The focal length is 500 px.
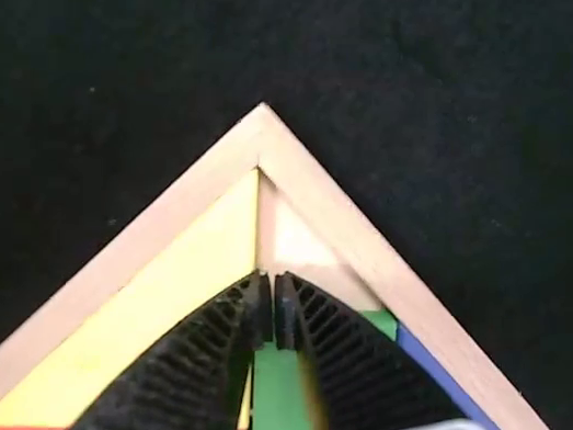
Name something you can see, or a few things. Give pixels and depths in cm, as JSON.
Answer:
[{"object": "tray", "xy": [339, 212], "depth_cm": 12.4}]

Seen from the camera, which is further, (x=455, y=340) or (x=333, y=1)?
(x=455, y=340)

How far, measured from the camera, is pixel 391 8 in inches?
4.55

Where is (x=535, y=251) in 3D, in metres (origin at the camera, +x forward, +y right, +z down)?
(0.132, 0.067, 0.010)

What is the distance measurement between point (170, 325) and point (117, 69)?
6.4cm

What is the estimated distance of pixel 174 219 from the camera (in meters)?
0.123

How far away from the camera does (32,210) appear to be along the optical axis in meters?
0.125

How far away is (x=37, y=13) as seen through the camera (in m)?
0.114

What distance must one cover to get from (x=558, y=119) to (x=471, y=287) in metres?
0.049

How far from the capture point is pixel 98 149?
0.122m

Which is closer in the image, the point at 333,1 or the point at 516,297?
the point at 333,1

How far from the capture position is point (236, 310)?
112 mm

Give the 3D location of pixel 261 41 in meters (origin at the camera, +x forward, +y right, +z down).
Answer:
(0.117, -0.006, -0.040)

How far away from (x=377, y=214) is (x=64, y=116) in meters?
0.080

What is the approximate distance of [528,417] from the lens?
142 millimetres

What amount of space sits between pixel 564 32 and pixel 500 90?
20 mm

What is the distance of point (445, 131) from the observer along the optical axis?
12.3cm
